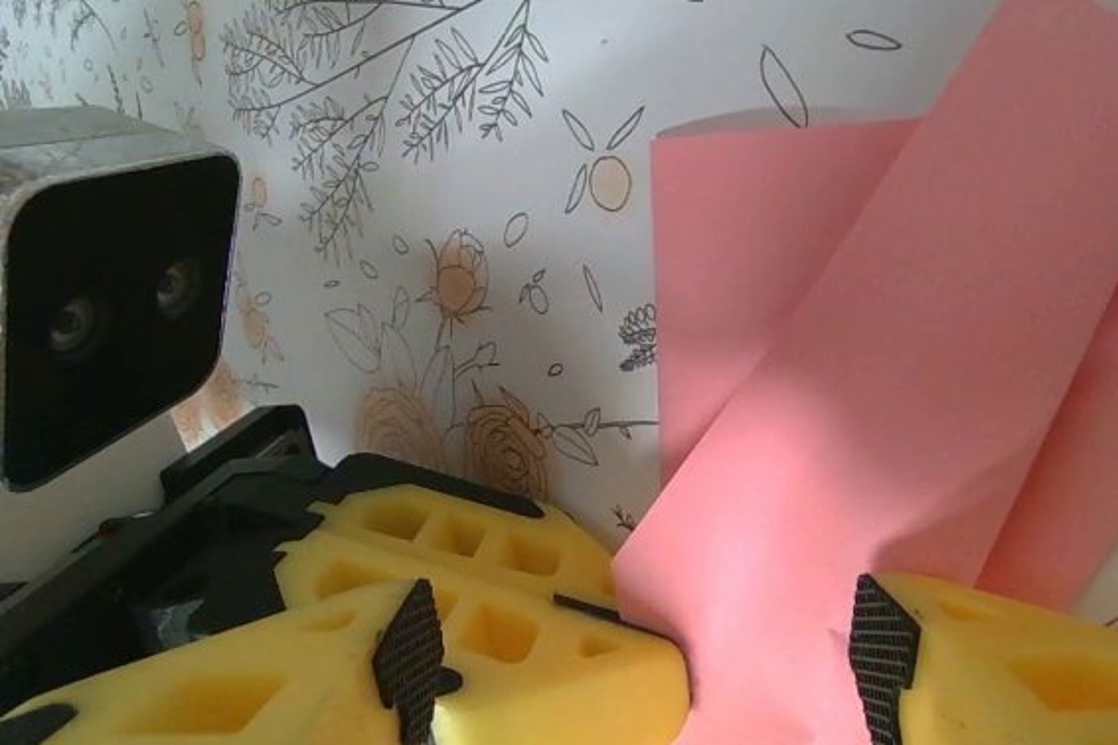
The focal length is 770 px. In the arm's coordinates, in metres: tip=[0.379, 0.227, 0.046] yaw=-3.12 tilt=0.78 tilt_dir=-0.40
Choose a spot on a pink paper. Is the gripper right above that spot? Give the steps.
Pink paper: pixel (876, 445)
Spot straight below the gripper: (751, 548)
Gap right in the image ≈ 0.017 m
Gap up in the image ≈ 0.018 m
Image right, in the arm's axes = (cos(yaw), sin(yaw)) = (cos(-3.12), sin(-3.12)) = (-1.000, -0.022)
Image up, in the arm's axes = (-sin(yaw), cos(yaw)) = (0.022, -1.000)
Move = gap right × image right + gap up × image up = 0.017 × (-1.000, -0.022) + 0.018 × (0.022, -1.000) = (-0.017, -0.018) m
Goal = tip + move = (0.379, 0.227) + (-0.017, -0.018) = (0.362, 0.209) m
Length of the move = √((-0.017)² + (-0.018)²) = 0.025 m
Lined up (within 0.02 m)? 0.025 ≥ 0.02, so no
